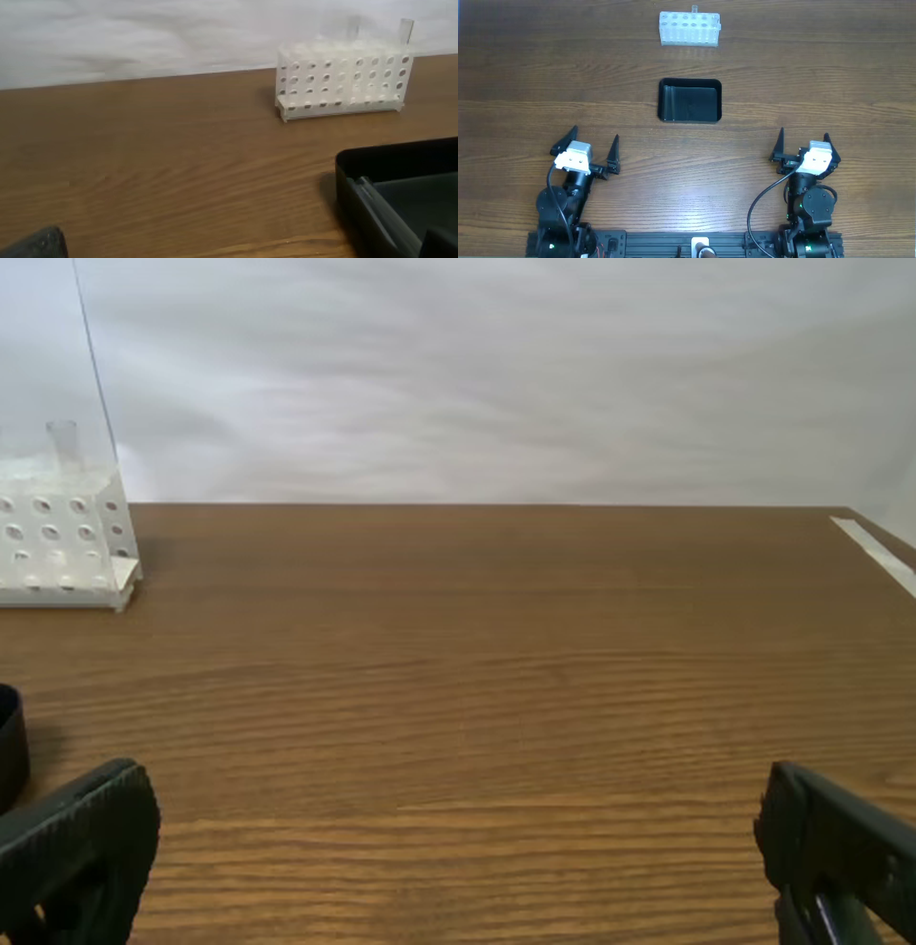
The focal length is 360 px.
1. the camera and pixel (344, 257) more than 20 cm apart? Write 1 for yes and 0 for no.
1
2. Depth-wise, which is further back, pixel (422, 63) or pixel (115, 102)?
pixel (422, 63)
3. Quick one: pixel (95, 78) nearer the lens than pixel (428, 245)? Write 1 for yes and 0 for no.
0
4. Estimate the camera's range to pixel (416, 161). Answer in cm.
37.1 cm
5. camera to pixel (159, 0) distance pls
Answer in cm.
56.5 cm
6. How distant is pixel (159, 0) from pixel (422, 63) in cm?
49.2 cm
